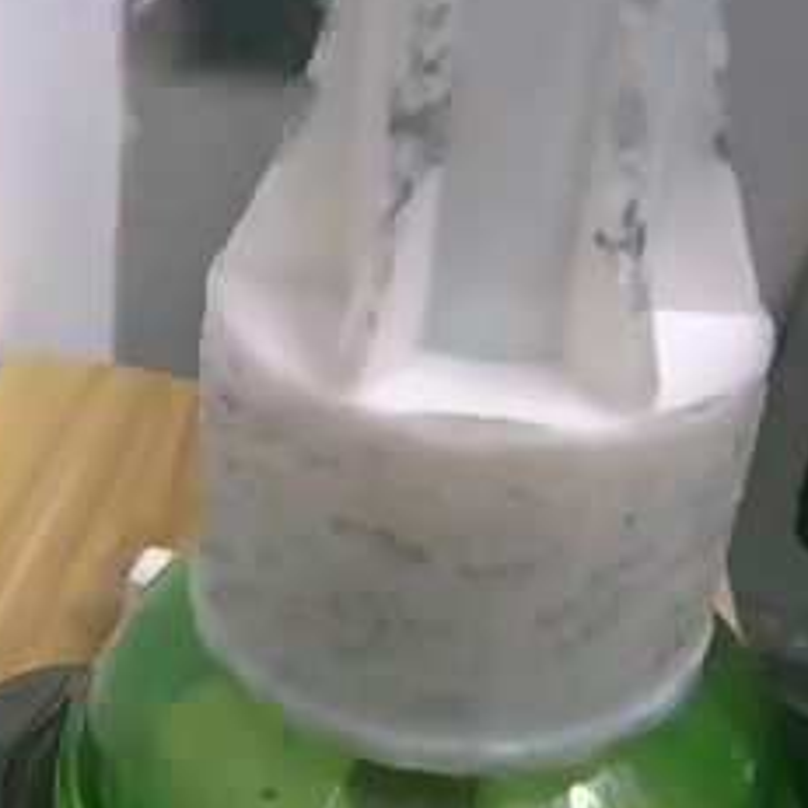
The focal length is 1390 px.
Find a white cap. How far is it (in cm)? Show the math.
Location: (487, 337)
Edge pixels: (229, 246), (750, 269)
Apparent span = √((750 - 229)² + (269 - 246)²) = 522 px
True span ≈ 2.2 cm
Distance = focal length · true span / apparent span = 1390 · 2.2 / 522 = 5.9 cm
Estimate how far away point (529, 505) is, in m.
0.06
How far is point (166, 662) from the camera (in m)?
0.07
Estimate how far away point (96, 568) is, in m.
0.46
